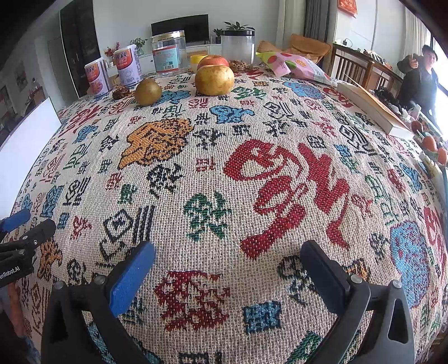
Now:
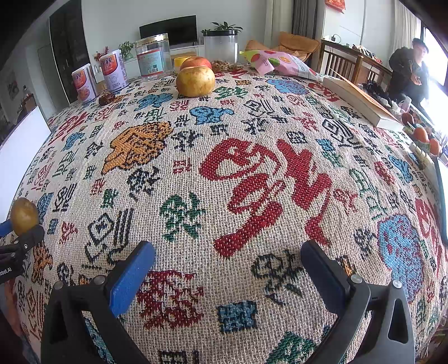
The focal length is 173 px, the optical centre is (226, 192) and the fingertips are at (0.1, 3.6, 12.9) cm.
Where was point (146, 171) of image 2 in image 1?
[167, 167]
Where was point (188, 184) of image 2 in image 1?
[213, 183]
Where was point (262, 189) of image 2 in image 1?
[286, 192]
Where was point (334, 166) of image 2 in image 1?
[351, 172]
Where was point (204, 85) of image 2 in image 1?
[224, 84]
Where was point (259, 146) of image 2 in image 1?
[281, 148]
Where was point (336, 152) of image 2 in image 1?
[353, 158]
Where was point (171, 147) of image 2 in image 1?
[193, 144]
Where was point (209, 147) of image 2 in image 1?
[232, 147]
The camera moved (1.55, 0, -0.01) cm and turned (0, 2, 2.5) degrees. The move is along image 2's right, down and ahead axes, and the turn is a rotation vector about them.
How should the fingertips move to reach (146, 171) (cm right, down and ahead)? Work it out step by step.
In image 1: (167, 167)
Lens distortion: too large to triangulate
Estimated depth ≈ 15.3 cm
Right of the camera ≈ -7.7 cm
Down from the camera ≈ -2.1 cm
From the fingertips = (right, down, depth) - fingertips = (-7.7, -2.1, 15.3) - (0.1, 3.6, 12.9) = (-7.8, -5.7, 2.4) cm
Would the fingertips close on that exact spot? no
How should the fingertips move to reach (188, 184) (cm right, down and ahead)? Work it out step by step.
In image 1: (213, 183)
Lens distortion: small
Corrected for the turn = (213, 183) rotated by (0, -2, -2.5) degrees = (207, 184)
Disparity in x = 207 - 188 = 19 px
Pixels from centre = 207 - 226 = -19 px
Depth = (focal length × move right - pixels from centre × move ahead) / disparity = (173 × 1.55 - (-19) × (-0.01)) / 19 = (268.15 - 0.19) / 19 = 267.96 / 19 = 14.1 cm
Right of the camera = (x - centre x) × depth / focal length = (188 - 226) × 14.1 / 173 = -3.1 cm
Down from the camera = (y - centre y) × depth / focal length = (184 - 192) × 14.1 / 173 = -0.7 cm
From the fingertips = (right, down, depth) - fingertips = (-3.1, -0.7, 14.1) - (0.1, 3.6, 12.9) = (-3.2, -4.3, 1.2) cm
Would the fingertips close on that exact spot? no
